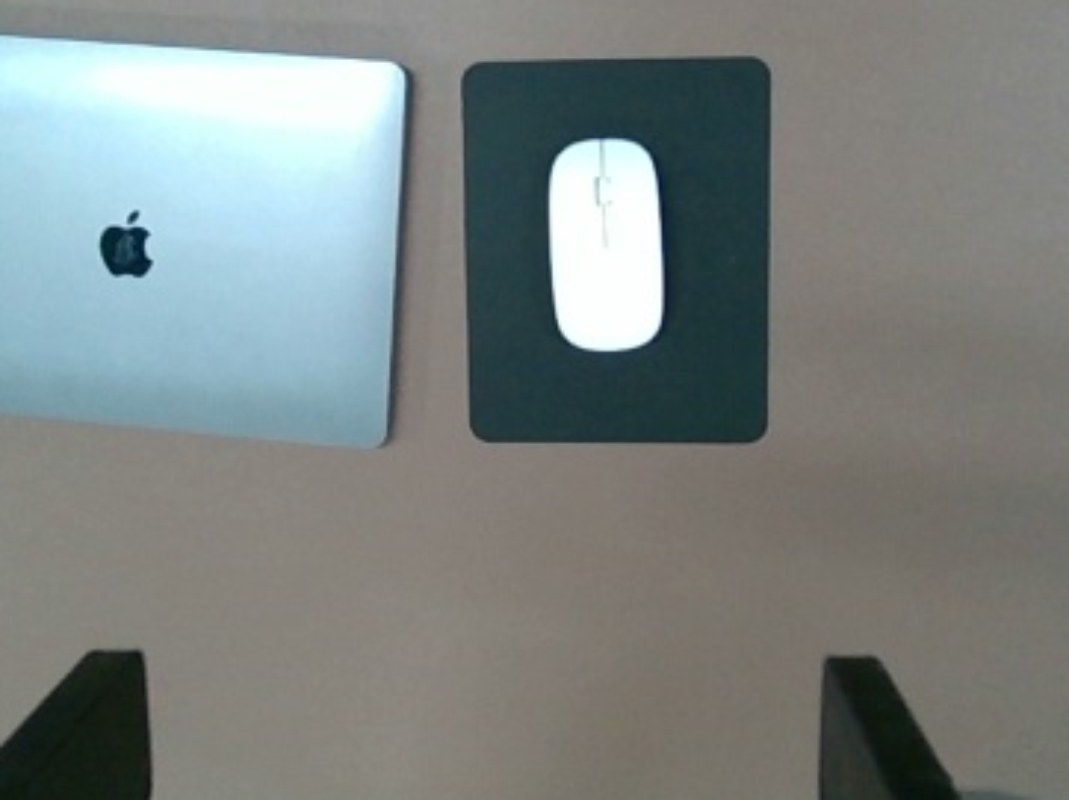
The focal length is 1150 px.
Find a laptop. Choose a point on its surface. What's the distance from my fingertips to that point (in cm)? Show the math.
Where the fingertips would meet: pixel (483, 716), depth ≈ 16.4 cm
Laptop: pixel (122, 234), depth ≈ 63.0 cm
Forward = object depth − fingertip depth = 63.0 − 16.4 = 46.6 cm
Right of the fingertips ≈ -22.8 cm
Down from the fingertips ≈ -9.0 cm
Straight-line distance = √(forward² + right² + down²) = √(46.6² + (-22.8)² + (-9.0)²) = 52.7 cm
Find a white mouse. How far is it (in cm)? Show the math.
Pixel: (600, 196)
Opposite edges: (606, 140), (606, 349)
Apparent size = 349 − 140 = 209 px
Real size ≈ 11.1 cm
Depth = focal length × real size / apparent size = 1150 × 11.1 / 209 = 61.1 cm
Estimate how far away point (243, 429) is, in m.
0.64
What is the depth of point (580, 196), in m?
0.60
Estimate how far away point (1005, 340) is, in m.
0.61
